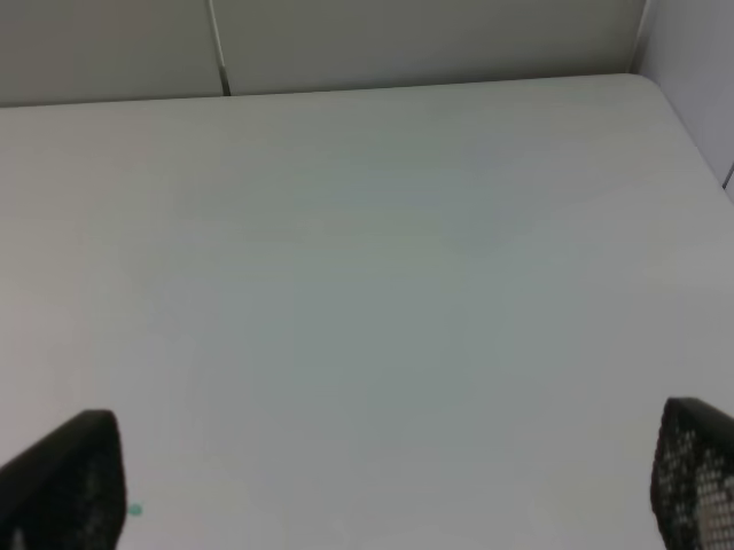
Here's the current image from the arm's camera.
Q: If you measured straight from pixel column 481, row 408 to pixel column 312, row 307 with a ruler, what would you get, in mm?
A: 132 millimeters
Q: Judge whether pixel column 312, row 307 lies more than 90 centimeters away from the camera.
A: no
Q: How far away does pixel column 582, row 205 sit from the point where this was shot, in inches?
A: 21.2 inches
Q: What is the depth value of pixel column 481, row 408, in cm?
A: 42.1 centimeters
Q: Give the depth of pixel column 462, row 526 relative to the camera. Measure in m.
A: 0.373 meters
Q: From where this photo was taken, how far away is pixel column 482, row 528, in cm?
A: 37.2 centimeters
